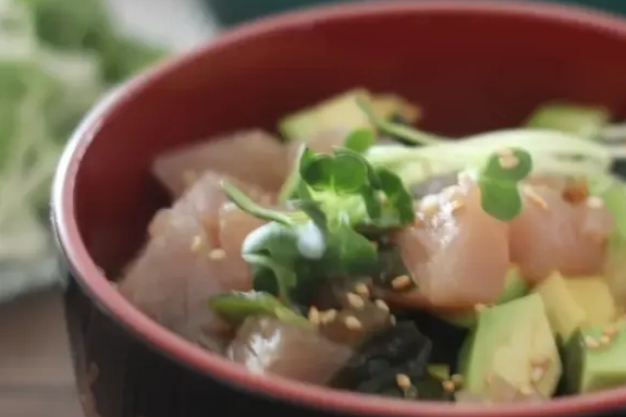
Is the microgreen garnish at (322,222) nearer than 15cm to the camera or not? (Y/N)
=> N
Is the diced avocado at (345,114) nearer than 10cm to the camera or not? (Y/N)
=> N
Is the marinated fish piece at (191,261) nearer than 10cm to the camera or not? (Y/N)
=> N
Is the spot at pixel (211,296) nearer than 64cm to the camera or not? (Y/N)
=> Y
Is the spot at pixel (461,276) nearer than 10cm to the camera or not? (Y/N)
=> N
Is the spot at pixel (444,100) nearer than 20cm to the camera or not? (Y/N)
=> N
